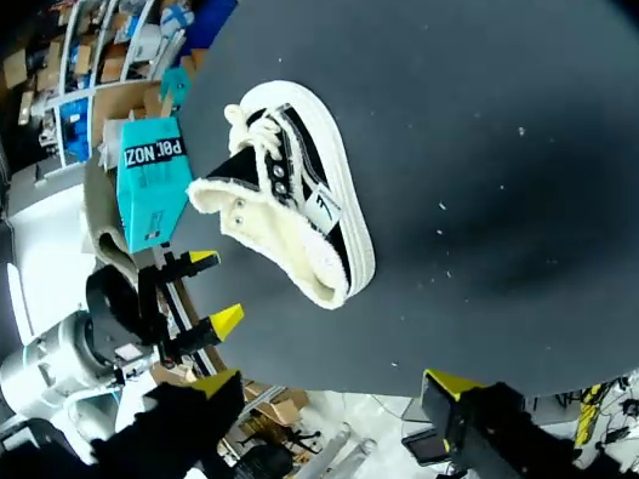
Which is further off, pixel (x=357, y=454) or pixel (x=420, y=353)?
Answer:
Pixel (x=357, y=454).
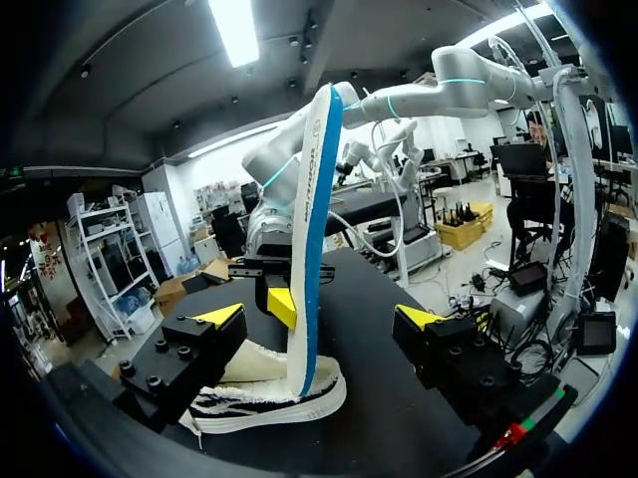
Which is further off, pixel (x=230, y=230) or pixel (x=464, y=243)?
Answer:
Pixel (x=230, y=230).
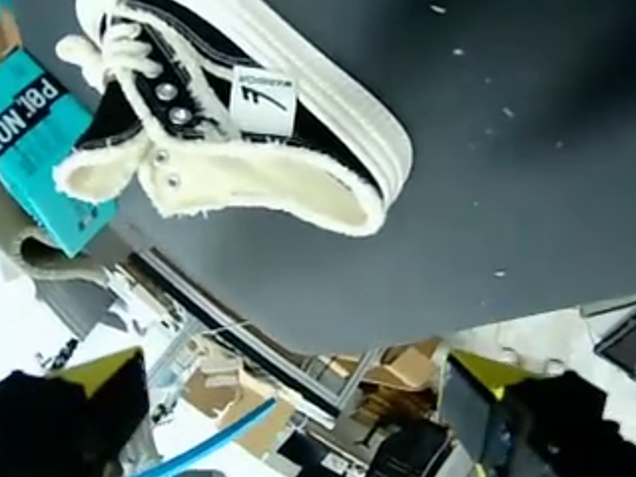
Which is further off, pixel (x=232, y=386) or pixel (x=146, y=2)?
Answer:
Pixel (x=232, y=386).
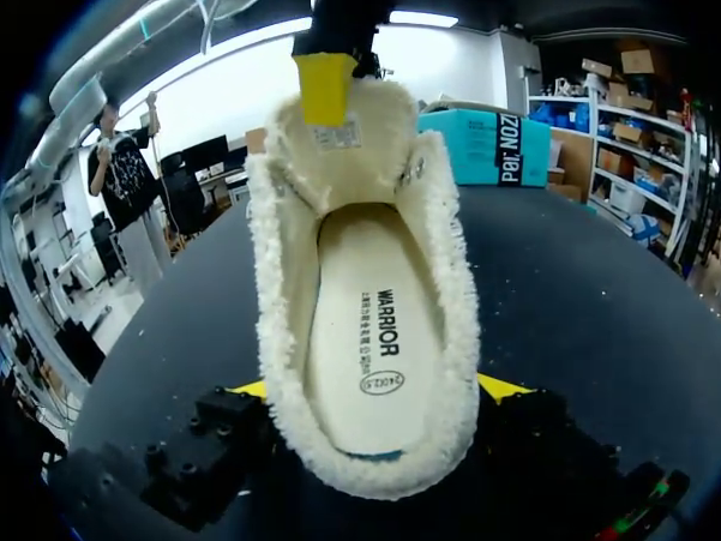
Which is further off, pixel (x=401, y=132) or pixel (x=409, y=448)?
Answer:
Pixel (x=401, y=132).
